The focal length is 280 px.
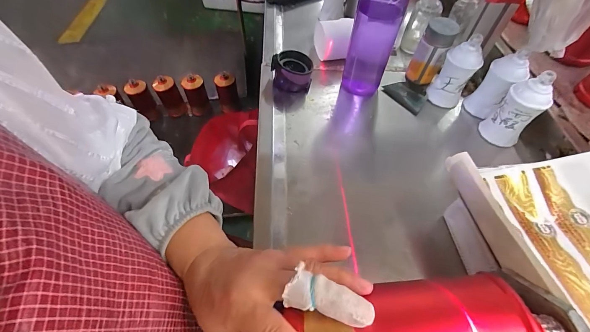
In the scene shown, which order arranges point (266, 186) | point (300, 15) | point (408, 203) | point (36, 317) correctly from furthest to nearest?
point (300, 15)
point (408, 203)
point (266, 186)
point (36, 317)

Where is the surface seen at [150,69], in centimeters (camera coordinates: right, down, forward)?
(-96.3, -64.2, 186.7)

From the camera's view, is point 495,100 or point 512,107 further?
point 495,100

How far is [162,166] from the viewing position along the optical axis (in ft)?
1.013

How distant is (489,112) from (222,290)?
498 millimetres

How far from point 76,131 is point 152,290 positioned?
0.472ft

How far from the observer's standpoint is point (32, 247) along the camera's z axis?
5.92 inches

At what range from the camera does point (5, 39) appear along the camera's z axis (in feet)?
0.621

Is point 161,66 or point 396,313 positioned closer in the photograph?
point 396,313

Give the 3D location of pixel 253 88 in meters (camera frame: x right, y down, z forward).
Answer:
(-0.241, -0.453, 1.637)

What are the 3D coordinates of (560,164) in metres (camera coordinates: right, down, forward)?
(0.336, -0.001, 0.356)

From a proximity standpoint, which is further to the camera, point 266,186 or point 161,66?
point 161,66

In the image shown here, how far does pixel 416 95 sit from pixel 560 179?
9.60 inches

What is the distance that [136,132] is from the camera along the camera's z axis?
12.86 inches

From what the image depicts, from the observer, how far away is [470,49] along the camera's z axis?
44.1 cm

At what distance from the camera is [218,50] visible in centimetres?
177.9

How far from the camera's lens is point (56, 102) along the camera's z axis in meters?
0.216

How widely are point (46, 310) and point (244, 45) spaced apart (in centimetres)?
171.7

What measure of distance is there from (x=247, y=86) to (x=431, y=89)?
4.206ft

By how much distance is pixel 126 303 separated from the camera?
20.0cm

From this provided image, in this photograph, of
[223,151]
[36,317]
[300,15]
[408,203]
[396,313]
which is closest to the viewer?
[36,317]

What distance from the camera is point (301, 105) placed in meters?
0.506

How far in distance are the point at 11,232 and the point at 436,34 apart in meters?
0.568
